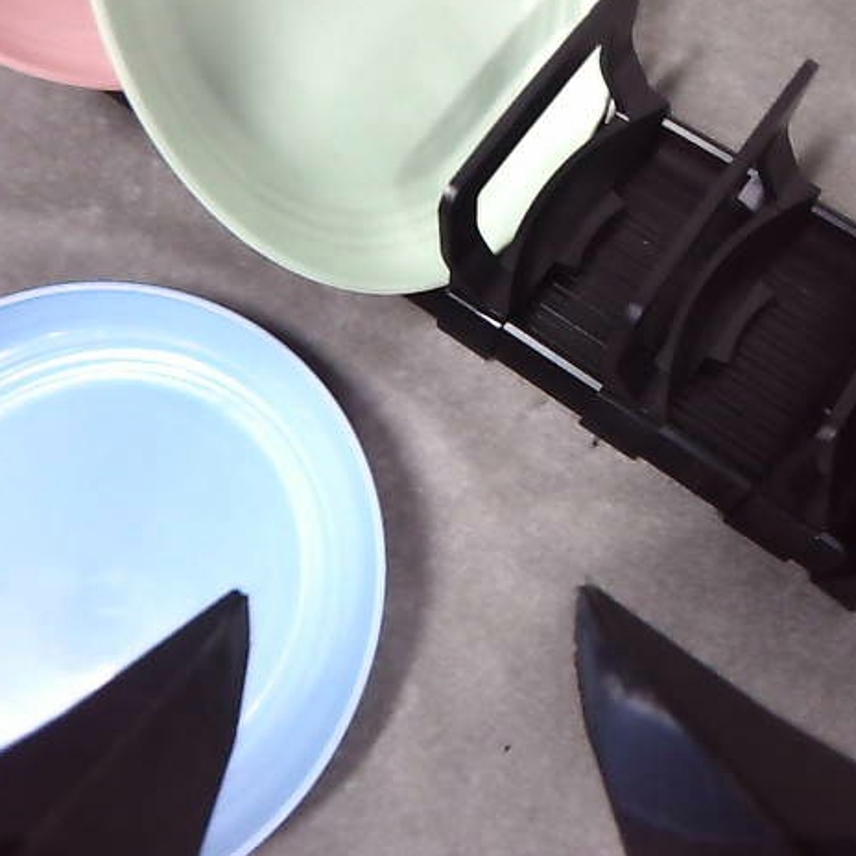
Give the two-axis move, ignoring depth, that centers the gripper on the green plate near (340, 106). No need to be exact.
23 mm left, 68 mm up
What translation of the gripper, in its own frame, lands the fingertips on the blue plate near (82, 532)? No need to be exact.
111 mm left, 67 mm down, 146 mm forward
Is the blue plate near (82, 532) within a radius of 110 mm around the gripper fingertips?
no
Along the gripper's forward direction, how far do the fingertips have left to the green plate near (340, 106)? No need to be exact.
188 mm
